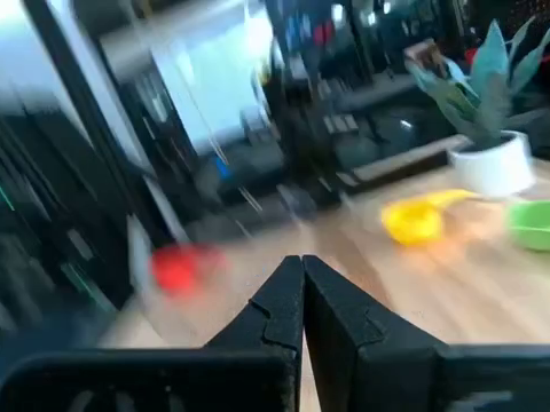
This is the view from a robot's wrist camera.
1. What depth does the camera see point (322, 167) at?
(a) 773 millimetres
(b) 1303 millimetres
(a)
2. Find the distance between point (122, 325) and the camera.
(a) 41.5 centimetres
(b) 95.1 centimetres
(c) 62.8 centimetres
(c)
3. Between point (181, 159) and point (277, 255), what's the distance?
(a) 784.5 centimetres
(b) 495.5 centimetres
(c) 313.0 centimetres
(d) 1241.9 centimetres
(c)
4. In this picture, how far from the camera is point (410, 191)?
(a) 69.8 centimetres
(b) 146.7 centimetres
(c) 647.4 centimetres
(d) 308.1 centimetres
(a)
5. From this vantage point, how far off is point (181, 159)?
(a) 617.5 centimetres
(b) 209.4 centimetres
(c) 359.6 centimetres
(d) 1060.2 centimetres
(c)
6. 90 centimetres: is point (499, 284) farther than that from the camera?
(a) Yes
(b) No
(b)
